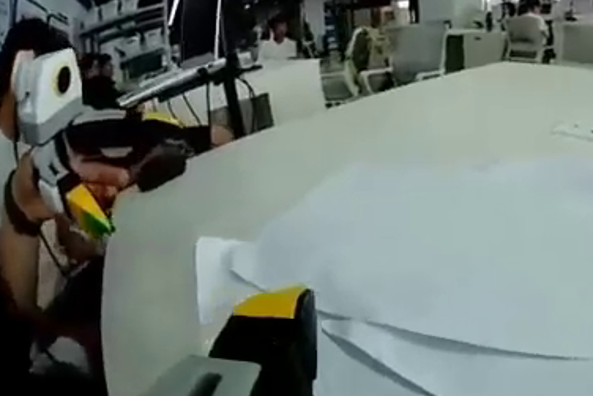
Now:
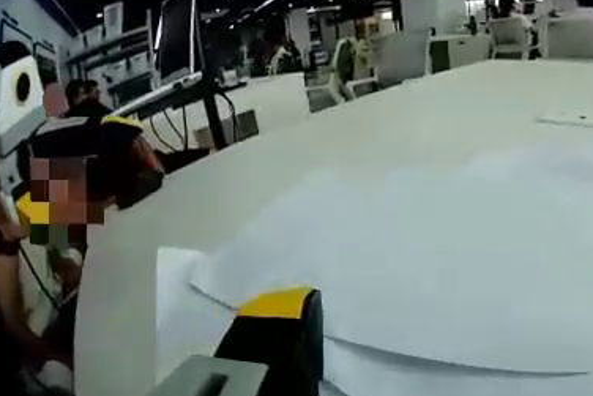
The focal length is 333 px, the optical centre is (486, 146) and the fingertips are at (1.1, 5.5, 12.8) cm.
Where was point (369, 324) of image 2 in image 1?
[405, 310]
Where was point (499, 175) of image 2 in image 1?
[514, 182]
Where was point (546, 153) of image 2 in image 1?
[559, 163]
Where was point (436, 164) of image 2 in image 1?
[457, 169]
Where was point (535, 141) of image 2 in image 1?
[549, 150]
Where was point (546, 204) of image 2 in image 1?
[559, 213]
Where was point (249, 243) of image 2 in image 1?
[282, 234]
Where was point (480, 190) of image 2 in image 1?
[499, 196]
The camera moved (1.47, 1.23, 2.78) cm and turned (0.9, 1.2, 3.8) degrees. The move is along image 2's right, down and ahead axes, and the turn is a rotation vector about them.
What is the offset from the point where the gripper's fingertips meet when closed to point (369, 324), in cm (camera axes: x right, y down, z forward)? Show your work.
Same point in image 1: (405, 310)
Lens distortion: too large to triangulate
Depth ≈ 14.2 cm
Right of the camera ≈ -5.8 cm
Down from the camera ≈ 8.9 cm
Offset = (right, down, depth) − fingertips = (-5.8, 8.9, 14.2) − (1.1, 5.5, 12.8) = (-6.9, 3.4, 1.4) cm
Between the fingers? no
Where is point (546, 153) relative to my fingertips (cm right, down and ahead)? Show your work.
Same point in image 1: (559, 163)
Lens distortion: small
Corrected for the turn = (559, 163) rotated by (-0.9, -1.2, -3.8) degrees = (553, 164)
Disparity in y = 164 − 153 = 11 px
Pixels from centre = 164 − 146 = 18 px
Depth = (focal length × move down − pixels from centre × move ahead) ÷ disparity = (333 × 1.23 − 18 × 2.78) ÷ 11 = (409.59 − 50.04) ÷ 11 = 359.55 ÷ 11 = 32.7 cm
Right of the camera = (x − centre x) × depth ÷ focal length = (546 − 486) × 32.7 ÷ 333 = 5.9 cm
Down from the camera = (y − centre y) × depth ÷ focal length = (153 − 146) × 32.7 ÷ 333 = 0.7 cm
Offset = (right, down, depth) − fingertips = (5.9, 0.7, 32.7) − (1.1, 5.5, 12.8) = (4.8, -4.8, 19.9) cm
Between the fingers? no
